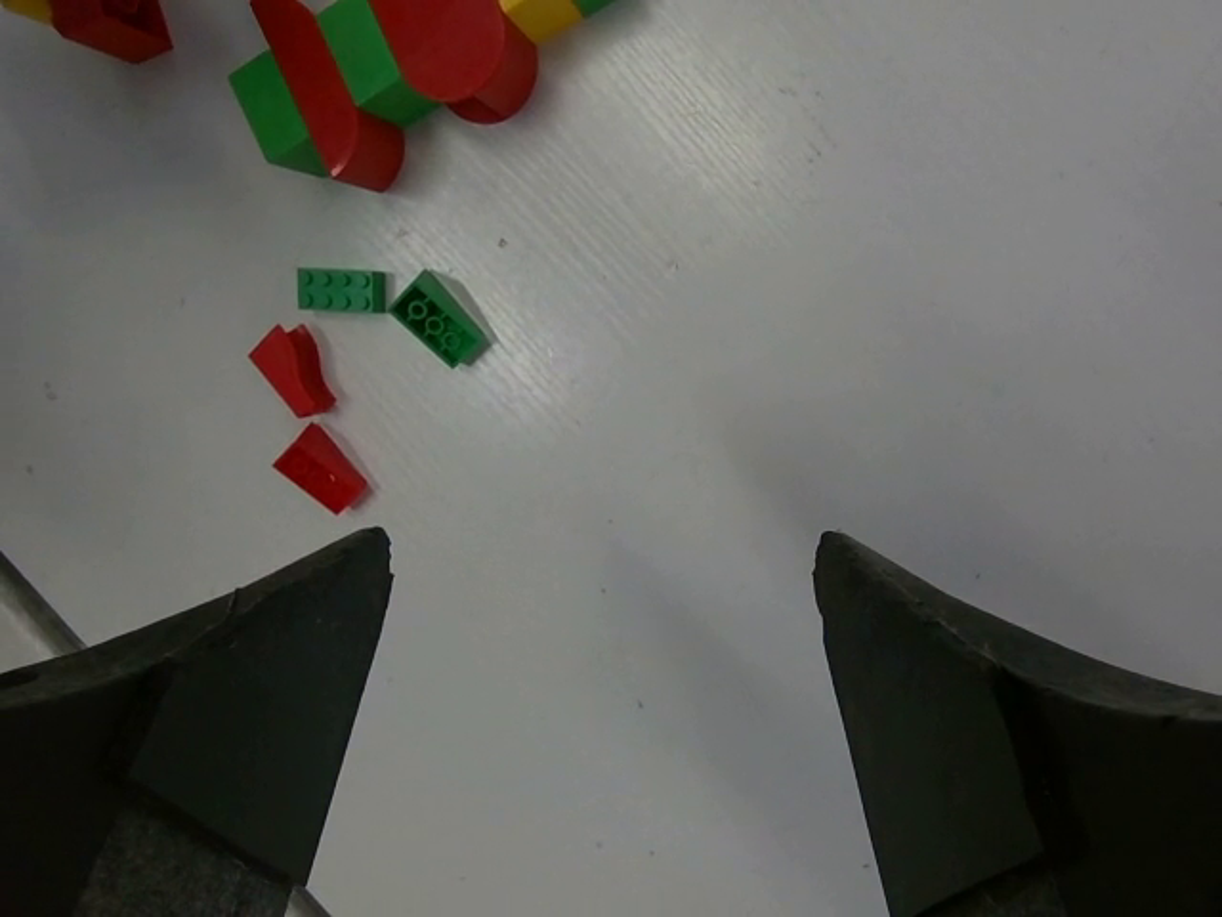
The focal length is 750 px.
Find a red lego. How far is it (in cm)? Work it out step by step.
Pixel: (287, 358)
Endpoints: (270, 332), (329, 408)
Apparent span = √((329 − 270)² + (408 − 332)²) = 96 px
True span ≈ 3.5 cm
Depth = focal length × true span / apparent span = 750 × 3.5 / 96 = 27.3 cm
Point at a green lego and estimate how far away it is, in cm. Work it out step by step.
Pixel: (325, 291)
Endpoints: (299, 288), (385, 293)
Apparent span = √((385 − 299)² + (293 − 288)²) = 86 px
True span ≈ 3.4 cm
Depth = focal length × true span / apparent span = 750 × 3.4 / 86 = 29.7 cm
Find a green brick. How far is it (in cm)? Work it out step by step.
Pixel: (430, 314)
Endpoints: (408, 289), (476, 356)
Apparent span = √((476 − 408)² + (356 − 289)²) = 95 px
True span ≈ 3.4 cm
Depth = focal length × true span / apparent span = 750 × 3.4 / 95 = 26.8 cm
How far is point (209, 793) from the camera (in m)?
0.087
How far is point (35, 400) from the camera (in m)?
0.331
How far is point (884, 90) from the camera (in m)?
0.238
